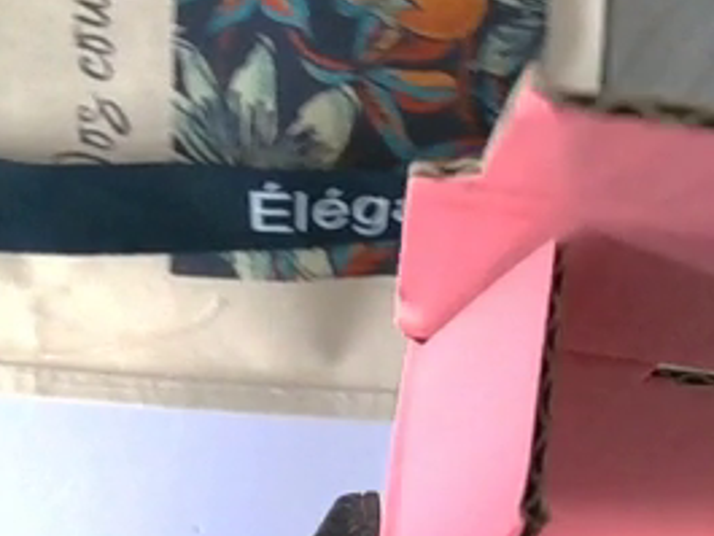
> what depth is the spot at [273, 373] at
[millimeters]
404 mm.
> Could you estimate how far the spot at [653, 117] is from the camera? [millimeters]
62 mm.
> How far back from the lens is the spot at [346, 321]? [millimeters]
404 mm.
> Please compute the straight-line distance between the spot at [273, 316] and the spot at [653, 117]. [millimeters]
340 mm.
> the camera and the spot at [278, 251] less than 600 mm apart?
Yes.
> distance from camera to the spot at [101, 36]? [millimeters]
357 mm.
